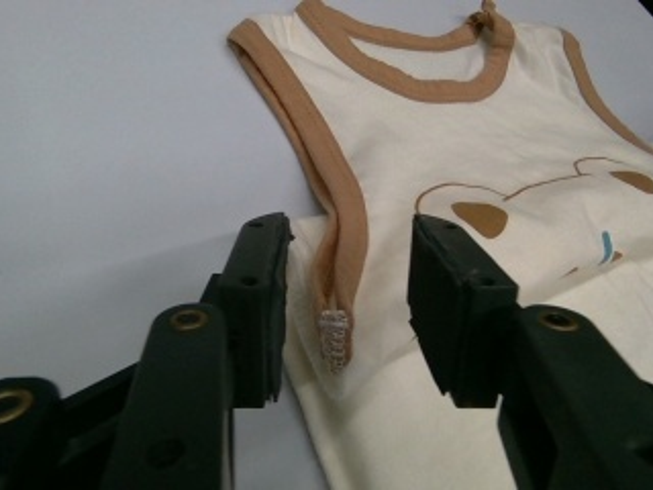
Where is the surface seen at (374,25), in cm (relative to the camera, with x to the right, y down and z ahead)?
(2.5, -11.4, 23.0)

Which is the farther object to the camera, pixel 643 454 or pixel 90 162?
pixel 90 162

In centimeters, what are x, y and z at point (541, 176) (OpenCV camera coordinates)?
(10.4, -3.3, 21.6)

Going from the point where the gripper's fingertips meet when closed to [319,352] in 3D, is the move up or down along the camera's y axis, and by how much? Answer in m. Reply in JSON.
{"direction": "down", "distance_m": 0.029}

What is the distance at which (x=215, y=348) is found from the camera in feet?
0.21

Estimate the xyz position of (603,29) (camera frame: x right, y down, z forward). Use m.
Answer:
(0.214, -0.167, 0.345)

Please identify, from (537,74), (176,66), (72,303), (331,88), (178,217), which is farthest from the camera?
(537,74)

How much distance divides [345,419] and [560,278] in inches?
4.53

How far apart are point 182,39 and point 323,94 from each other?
6.1 centimetres

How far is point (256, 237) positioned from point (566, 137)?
22.3 cm

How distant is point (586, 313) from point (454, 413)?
3.33 inches

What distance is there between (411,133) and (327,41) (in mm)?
58

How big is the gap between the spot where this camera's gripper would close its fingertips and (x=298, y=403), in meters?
0.05

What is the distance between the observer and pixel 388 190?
17.4cm

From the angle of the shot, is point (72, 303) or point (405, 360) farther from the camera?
point (405, 360)

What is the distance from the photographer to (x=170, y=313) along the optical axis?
72 millimetres

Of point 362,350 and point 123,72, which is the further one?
point 123,72

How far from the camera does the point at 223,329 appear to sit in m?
0.07

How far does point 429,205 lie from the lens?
17.0 cm

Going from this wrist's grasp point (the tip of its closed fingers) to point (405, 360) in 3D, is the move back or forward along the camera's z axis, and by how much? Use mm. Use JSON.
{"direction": "forward", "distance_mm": 32}

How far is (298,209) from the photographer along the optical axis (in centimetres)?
16.0

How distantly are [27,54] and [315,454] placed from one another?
15.9cm

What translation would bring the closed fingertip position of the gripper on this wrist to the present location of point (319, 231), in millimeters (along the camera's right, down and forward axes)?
(-10, -6, 33)

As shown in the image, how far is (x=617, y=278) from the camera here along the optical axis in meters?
0.20

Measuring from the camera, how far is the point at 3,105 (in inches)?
5.33

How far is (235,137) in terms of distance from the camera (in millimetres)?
163

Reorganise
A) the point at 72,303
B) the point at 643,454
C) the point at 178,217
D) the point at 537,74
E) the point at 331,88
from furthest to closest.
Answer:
1. the point at 537,74
2. the point at 331,88
3. the point at 178,217
4. the point at 72,303
5. the point at 643,454
